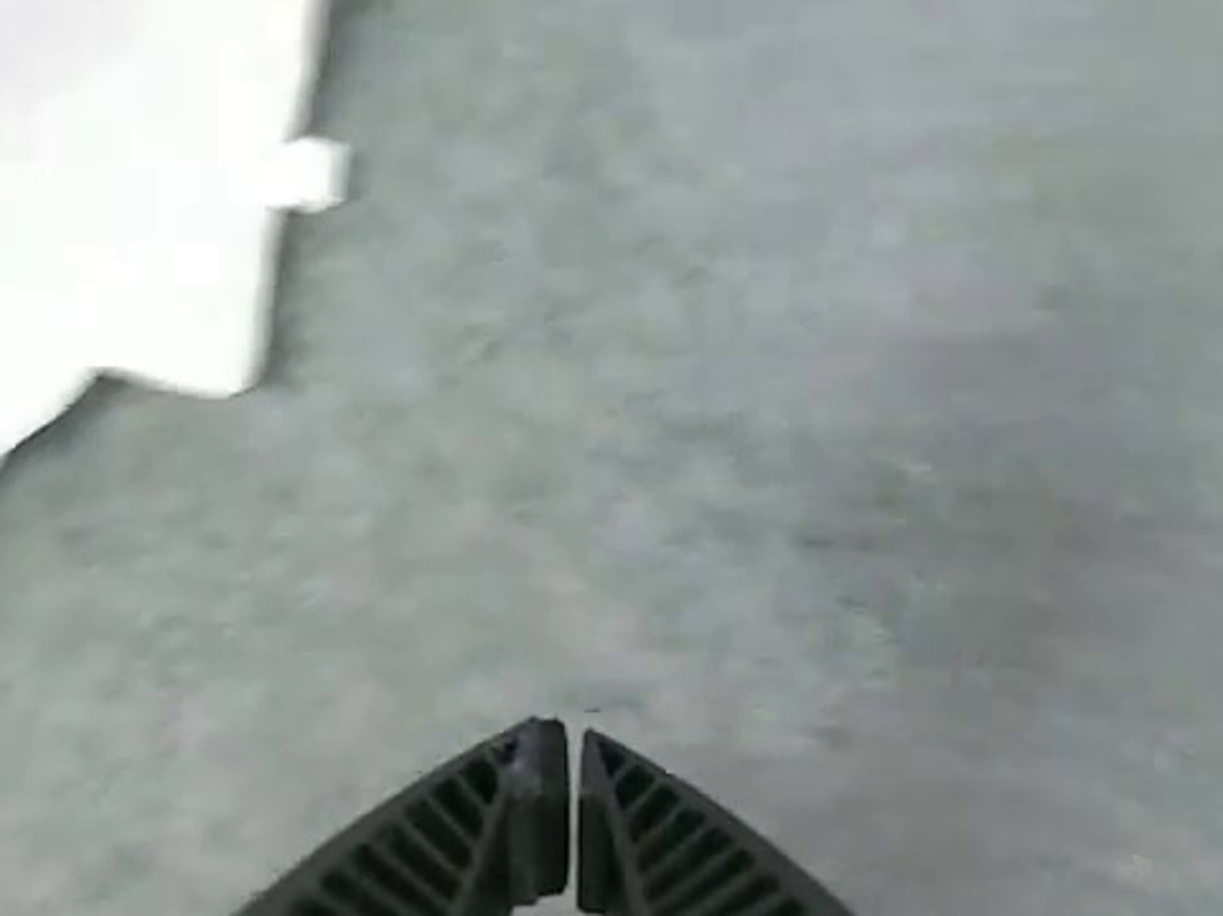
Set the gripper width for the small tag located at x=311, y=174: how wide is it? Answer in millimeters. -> 19 millimeters
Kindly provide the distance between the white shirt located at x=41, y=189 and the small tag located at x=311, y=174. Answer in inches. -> 2.3 inches
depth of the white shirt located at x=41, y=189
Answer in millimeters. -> 262 millimeters
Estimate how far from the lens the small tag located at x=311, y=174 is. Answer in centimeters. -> 27.4 centimeters
